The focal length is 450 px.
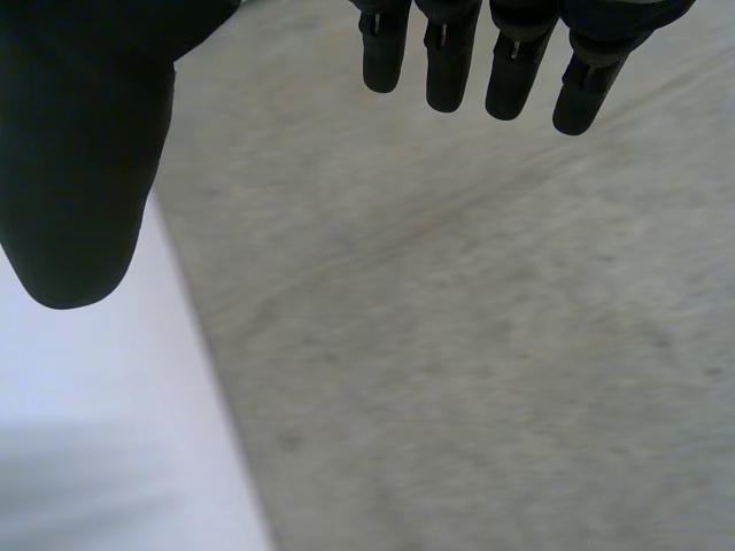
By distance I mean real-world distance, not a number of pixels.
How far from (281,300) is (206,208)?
0.707ft

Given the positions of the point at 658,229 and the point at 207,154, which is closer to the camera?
the point at 658,229

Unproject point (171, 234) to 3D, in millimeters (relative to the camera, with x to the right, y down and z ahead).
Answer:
(-317, -61, 745)

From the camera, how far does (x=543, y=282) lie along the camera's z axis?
0.626 meters

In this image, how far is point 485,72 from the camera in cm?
74.6

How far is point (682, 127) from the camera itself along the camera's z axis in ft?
2.181

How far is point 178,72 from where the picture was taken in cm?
85.9

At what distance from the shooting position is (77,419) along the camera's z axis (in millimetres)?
356

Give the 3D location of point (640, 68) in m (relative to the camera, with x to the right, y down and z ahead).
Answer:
(0.436, -0.321, 0.706)

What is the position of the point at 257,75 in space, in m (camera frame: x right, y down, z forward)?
(-0.193, -0.359, 0.823)

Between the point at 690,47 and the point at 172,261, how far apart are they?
2.899 ft

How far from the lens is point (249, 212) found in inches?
28.90

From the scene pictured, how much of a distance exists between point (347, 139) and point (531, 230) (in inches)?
12.86

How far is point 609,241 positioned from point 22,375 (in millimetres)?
675

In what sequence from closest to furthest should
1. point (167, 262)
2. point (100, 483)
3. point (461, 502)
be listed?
point (100, 483), point (461, 502), point (167, 262)

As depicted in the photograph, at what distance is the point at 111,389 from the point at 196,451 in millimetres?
139

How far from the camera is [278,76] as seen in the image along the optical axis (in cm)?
81.4

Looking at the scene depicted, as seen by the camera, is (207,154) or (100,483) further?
(207,154)

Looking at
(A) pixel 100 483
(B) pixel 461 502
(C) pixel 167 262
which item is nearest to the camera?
(A) pixel 100 483

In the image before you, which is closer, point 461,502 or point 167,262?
point 461,502

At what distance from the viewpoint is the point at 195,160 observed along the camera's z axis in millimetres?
785

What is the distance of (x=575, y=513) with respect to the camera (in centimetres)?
53.4

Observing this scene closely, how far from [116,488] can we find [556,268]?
56.8cm
